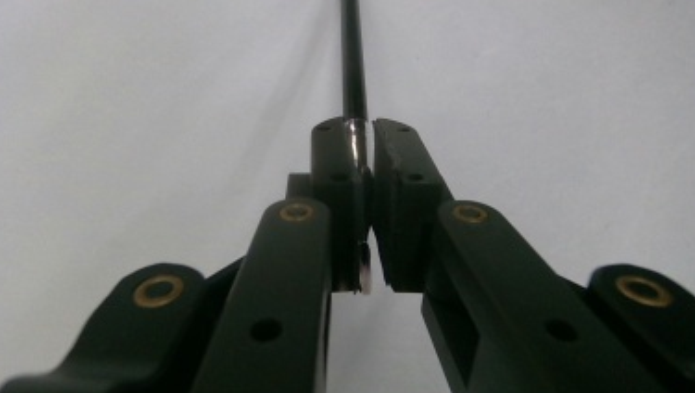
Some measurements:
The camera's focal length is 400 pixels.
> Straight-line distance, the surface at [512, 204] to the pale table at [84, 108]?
17.4 centimetres
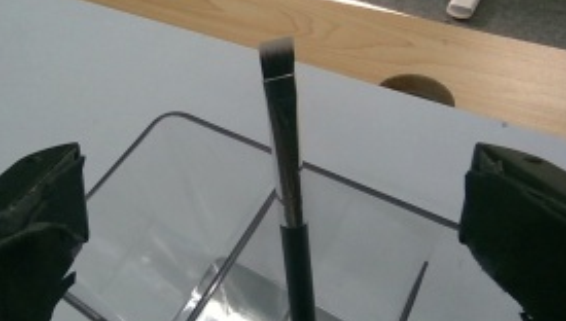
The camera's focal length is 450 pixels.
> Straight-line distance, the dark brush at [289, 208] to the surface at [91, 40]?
27.6 centimetres
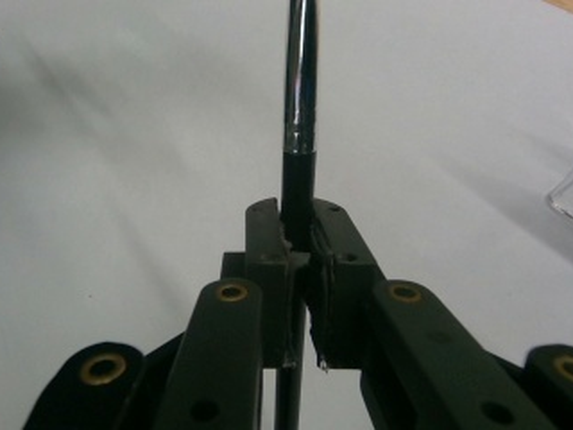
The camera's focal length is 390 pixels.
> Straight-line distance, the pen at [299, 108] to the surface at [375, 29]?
29.4 centimetres
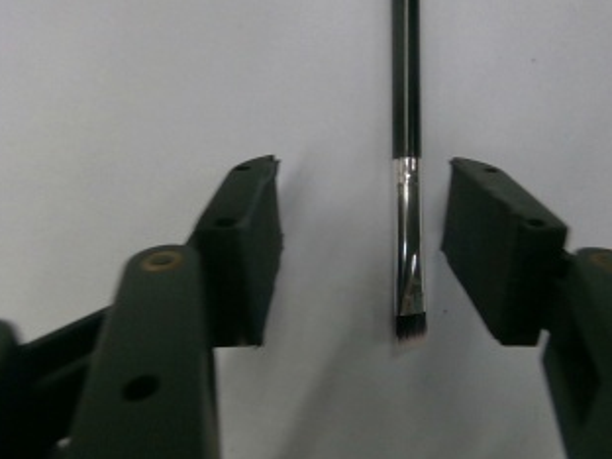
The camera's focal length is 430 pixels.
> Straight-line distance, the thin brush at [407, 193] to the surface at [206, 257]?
5.8 centimetres
